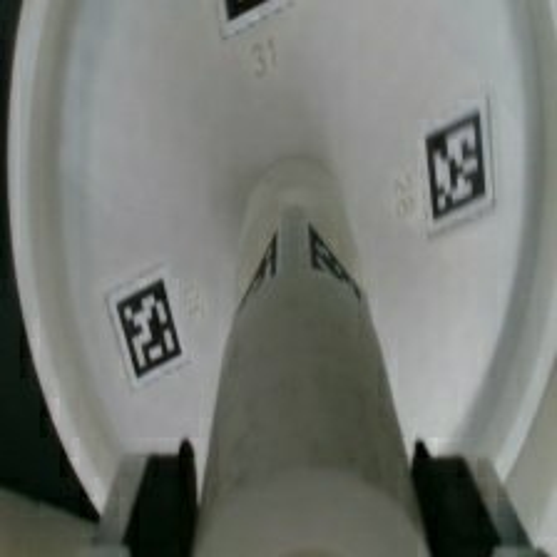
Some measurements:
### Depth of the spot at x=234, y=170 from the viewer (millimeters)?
147mm

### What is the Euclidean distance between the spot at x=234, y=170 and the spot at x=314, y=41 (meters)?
0.039m

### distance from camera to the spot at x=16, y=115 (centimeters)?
13.5cm

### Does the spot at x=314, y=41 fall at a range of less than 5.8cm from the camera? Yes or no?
no

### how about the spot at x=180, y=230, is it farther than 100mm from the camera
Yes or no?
yes

